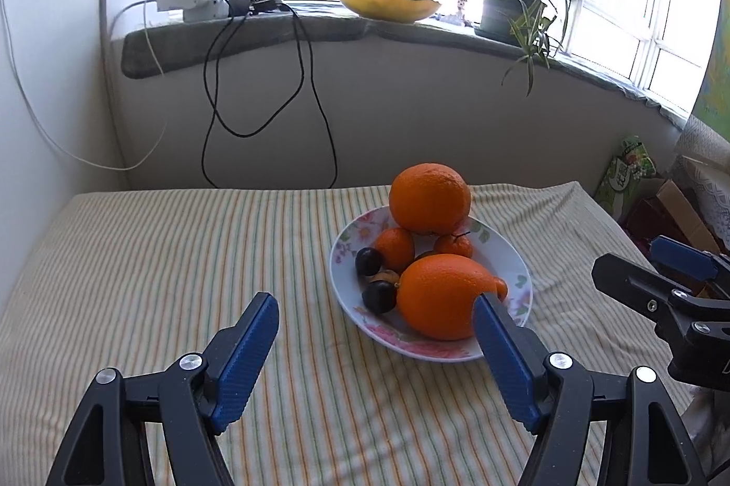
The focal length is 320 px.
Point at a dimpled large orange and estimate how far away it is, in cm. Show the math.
Location: (429, 198)
Endpoints: (389, 198), (470, 198)
Apparent size = 470 - 389 = 81 px
Actual size ≈ 7.1 cm
Distance = focal length * actual size / apparent size = 320 * 7.1 / 81 = 28.0 cm
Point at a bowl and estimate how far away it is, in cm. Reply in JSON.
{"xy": [389, 5], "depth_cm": 43.1}
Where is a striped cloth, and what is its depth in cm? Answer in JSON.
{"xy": [362, 436], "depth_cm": 17.1}
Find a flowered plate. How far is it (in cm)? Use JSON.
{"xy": [493, 252], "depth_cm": 30.0}
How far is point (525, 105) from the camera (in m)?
0.578
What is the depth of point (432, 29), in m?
0.469
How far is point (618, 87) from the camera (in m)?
0.575
